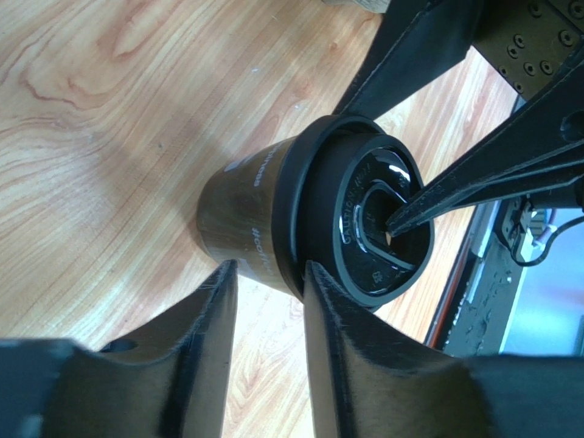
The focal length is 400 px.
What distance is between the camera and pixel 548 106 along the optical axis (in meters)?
0.12

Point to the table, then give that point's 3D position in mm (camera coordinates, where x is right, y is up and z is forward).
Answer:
(13, 109), at (-122, 48, 165)

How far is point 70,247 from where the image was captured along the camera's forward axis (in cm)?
18.1

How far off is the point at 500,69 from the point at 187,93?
0.16 m

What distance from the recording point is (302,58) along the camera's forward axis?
0.28 m

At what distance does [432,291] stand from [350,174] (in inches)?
11.68

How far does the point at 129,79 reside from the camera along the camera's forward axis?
19.9cm

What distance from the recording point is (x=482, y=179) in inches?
5.49

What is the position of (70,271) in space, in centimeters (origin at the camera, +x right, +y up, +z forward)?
(-10.5, -2.5, 18.1)

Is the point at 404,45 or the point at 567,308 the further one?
the point at 567,308

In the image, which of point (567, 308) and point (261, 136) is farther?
point (567, 308)

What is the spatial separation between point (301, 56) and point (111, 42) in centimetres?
13.3

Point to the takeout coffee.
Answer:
(250, 228)

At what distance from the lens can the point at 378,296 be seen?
0.524 feet

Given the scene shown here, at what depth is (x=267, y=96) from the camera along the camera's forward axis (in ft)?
0.85

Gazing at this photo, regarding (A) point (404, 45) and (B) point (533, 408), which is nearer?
(B) point (533, 408)

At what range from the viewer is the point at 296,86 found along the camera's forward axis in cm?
27.7

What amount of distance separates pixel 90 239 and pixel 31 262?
0.089ft

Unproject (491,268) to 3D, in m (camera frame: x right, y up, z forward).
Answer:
(0.239, -0.060, 0.486)
